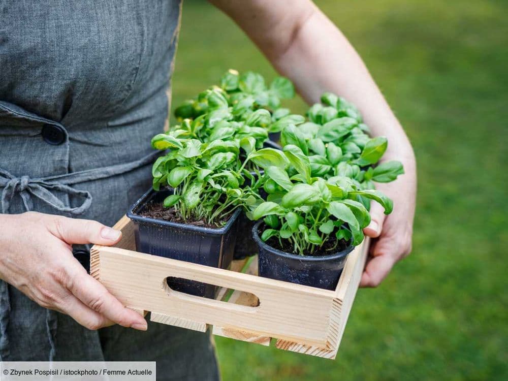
is the black plastic pot @ (184, 243) thinner than 9 inches across
Write 1 for yes and 0 for no.
Answer: 1
What depth does the camera see the black plastic pot @ (184, 243) at (inches)? Use a full sentence.
Answer: The camera's distance to the black plastic pot @ (184, 243) comes out to 31.5 inches.
How much length does the wooden tray handle hole have (inches)? Use a full sentence.
Answer: The longest measurement of the wooden tray handle hole is around 3.8 inches.
